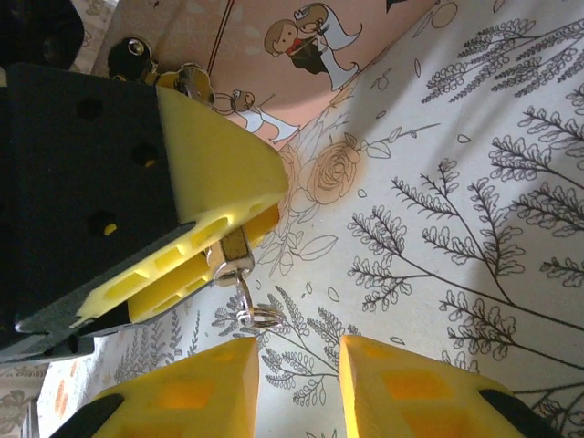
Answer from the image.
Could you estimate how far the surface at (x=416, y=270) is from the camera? 4.0 inches.
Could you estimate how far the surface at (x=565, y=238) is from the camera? 3.0 inches.
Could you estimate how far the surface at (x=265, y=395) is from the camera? 5.4 inches.
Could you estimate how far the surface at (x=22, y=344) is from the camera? 2.9 inches.
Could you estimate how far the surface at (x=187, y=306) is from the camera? 8.4 inches.
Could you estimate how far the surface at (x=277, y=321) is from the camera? 5.4 inches.
